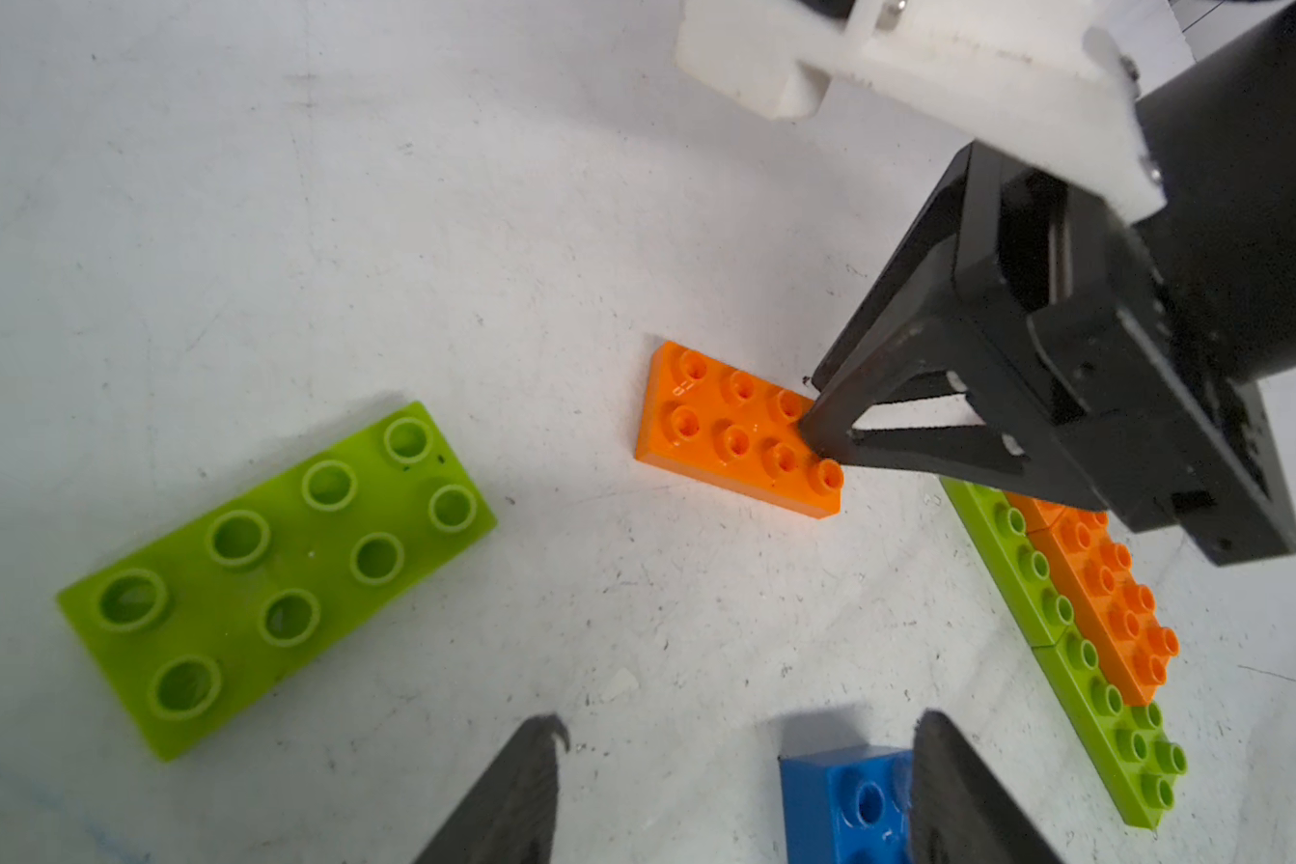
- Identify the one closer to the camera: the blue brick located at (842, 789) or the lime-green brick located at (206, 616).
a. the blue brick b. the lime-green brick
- b. the lime-green brick
